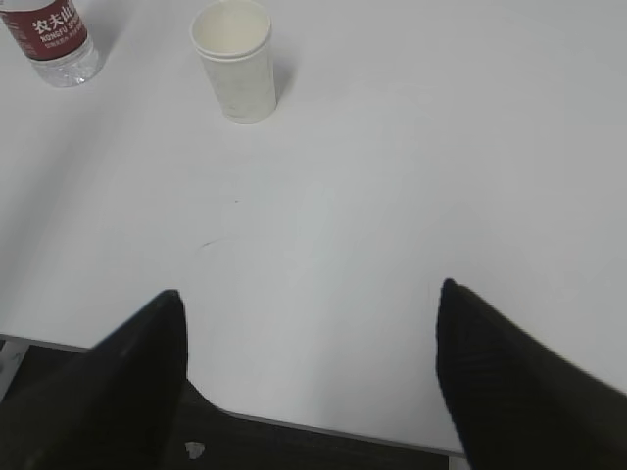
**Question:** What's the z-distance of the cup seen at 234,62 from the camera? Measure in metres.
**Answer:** 0.391 m

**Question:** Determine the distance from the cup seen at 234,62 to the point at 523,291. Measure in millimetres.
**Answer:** 283 mm

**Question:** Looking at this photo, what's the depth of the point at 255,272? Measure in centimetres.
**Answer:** 37.4 cm

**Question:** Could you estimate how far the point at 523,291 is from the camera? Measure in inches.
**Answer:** 13.8 in

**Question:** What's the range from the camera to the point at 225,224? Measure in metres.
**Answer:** 0.401 m

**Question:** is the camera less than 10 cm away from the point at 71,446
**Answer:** yes

